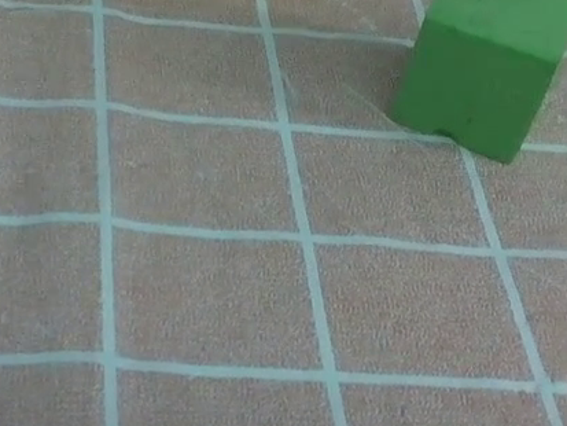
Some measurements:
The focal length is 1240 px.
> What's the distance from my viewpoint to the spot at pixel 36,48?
31.9 centimetres
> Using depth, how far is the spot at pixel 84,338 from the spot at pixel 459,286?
9.1 centimetres
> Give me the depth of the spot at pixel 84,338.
25.7 centimetres
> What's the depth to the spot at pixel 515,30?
31.4 centimetres
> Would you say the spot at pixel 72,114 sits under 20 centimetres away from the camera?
no
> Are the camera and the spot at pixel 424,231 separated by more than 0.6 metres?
no
